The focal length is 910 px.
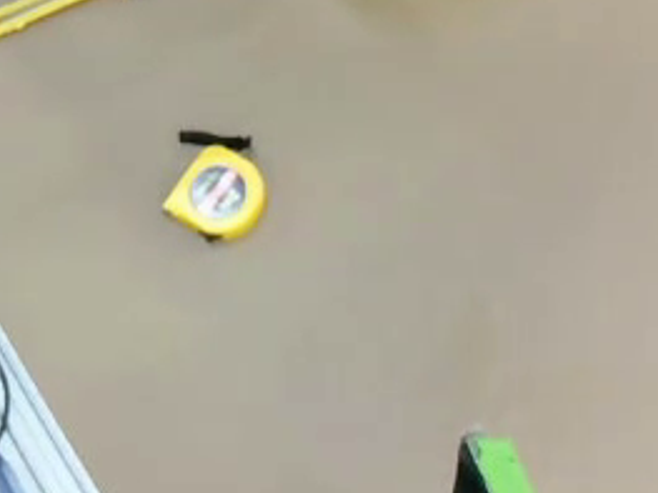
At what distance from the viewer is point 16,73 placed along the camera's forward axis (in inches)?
26.19

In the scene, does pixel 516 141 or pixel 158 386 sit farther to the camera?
pixel 516 141

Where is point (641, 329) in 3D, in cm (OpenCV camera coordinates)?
(21.8, 5.9, 60.7)

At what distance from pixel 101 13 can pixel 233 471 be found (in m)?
0.363

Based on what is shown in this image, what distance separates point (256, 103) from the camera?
0.654 metres

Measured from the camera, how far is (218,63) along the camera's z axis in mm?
665

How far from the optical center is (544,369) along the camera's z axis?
0.600 metres

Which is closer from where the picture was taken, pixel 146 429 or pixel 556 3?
pixel 146 429

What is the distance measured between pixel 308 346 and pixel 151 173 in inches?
6.61

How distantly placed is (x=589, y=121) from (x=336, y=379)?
263mm

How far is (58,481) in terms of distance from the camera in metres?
0.713

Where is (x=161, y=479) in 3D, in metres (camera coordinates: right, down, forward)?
(-0.107, 0.154, 0.579)

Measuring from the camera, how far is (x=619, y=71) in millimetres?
661

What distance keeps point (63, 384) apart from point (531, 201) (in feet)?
1.141

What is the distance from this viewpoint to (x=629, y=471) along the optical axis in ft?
1.904

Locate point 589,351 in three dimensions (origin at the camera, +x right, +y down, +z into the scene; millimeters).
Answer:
(178, 72, 603)

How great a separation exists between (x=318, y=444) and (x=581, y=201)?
0.249 metres

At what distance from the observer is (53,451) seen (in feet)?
2.366

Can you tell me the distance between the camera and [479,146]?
25.40 inches

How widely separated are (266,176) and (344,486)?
22.1cm
